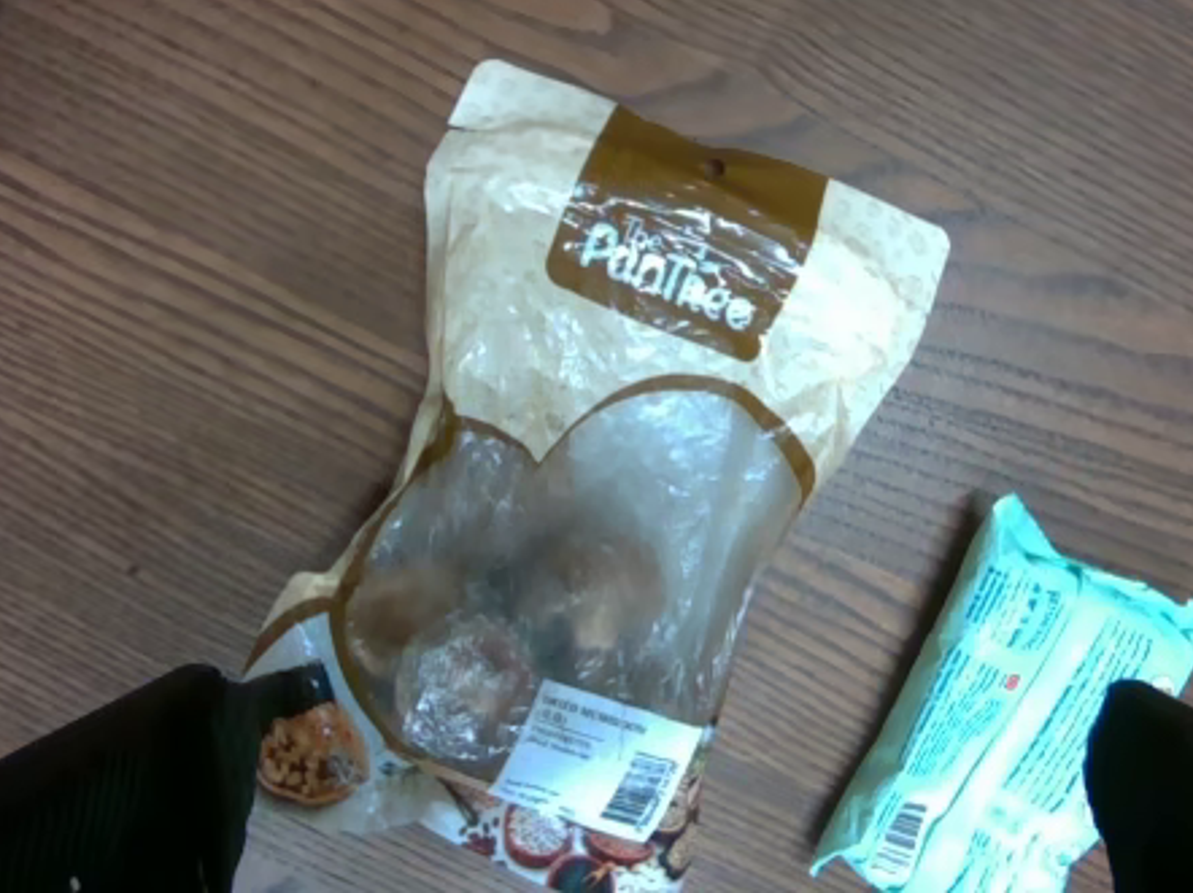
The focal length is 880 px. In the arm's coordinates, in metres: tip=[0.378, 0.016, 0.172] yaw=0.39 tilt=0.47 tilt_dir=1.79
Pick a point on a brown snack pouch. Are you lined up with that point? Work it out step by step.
Brown snack pouch: at (605, 435)
Spot straight below the gripper: (614, 536)
Offset right in the picture ≈ -0.003 m
Offset up in the picture ≈ 0.028 m
Picture right, in the arm's axes = (cos(yaw), sin(yaw)) = (cos(0.39), sin(0.39)) = (0.925, 0.380)
Picture up, in the arm's axes = (-sin(yaw), cos(yaw)) = (-0.380, 0.925)
Move = offset right * picture right + offset up * picture up = -0.003 * (0.925, 0.380) + 0.028 * (-0.380, 0.925) = (-0.013, 0.025) m
New position = tip + move = (0.378, 0.016) + (-0.013, 0.025) = (0.365, 0.041) m
Length of the move = sqrt((-0.013)^2 + 0.025^2) = 0.028 m
Lined up (within 0.02 m)? 0.028 >= 0.02, so no
